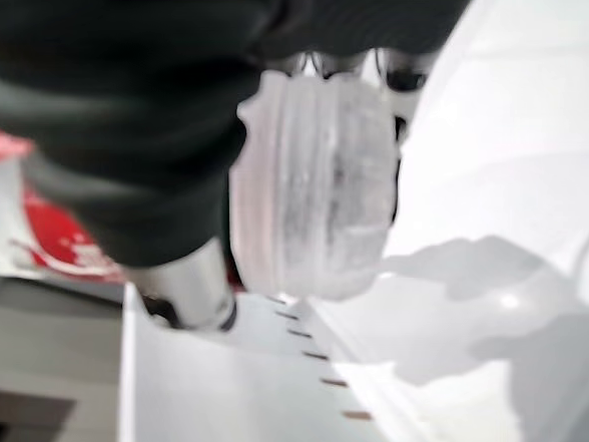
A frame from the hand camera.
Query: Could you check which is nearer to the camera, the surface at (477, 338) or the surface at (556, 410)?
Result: surface at (556, 410)
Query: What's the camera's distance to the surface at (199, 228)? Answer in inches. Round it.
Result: 3
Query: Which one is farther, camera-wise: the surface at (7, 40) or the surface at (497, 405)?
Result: surface at (497, 405)
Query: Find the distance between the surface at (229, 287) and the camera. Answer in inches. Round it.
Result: 4
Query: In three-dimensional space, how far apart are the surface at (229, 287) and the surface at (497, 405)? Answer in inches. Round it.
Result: 7
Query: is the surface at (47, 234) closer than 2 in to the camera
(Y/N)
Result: N.
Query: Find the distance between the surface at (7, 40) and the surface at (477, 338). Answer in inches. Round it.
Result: 9
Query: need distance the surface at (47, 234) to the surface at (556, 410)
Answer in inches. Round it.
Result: 9
